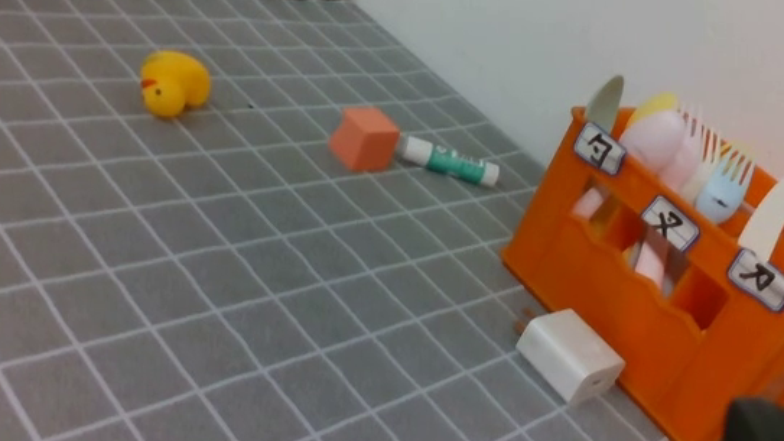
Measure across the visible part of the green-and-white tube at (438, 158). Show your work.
Physical size ≈ 8.8 cm
Opposite edges: (400, 145), (496, 179)
Size in the image = √((496 − 400)² + (179 − 145)²) = 102 px
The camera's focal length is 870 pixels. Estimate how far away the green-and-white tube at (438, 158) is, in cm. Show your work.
Distance from the camera = focal length × physical size / size in the image = 870 × 8.8 / 102 = 75.1 cm
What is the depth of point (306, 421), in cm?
45.5
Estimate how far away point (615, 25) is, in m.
0.763
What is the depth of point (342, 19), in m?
0.902
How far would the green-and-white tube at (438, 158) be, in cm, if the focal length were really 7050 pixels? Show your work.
Distance from the camera = focal length × physical size / size in the image = 7050 × 8.8 / 102 = 608.2 cm
